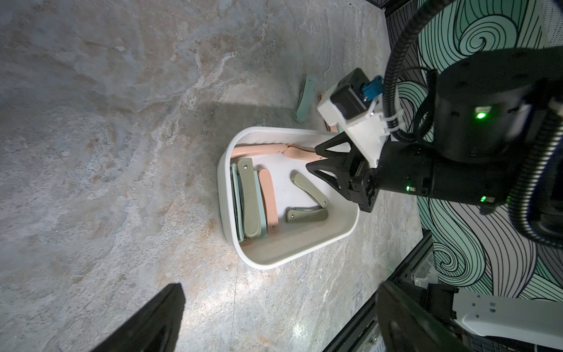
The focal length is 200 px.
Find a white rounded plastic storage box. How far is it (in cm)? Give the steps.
Position in the image: (262, 251)
Edges: (261, 126), (302, 255)
Size in pixels = √((302 - 261)² + (255 - 126)²) = 135 px
True size ≈ 17.4 cm
Depth = focal length · true size / size in pixels = 200 · 17.4 / 135 = 25.8 cm
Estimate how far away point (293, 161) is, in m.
0.355
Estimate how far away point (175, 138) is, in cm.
24.8
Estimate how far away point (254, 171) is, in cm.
30.0
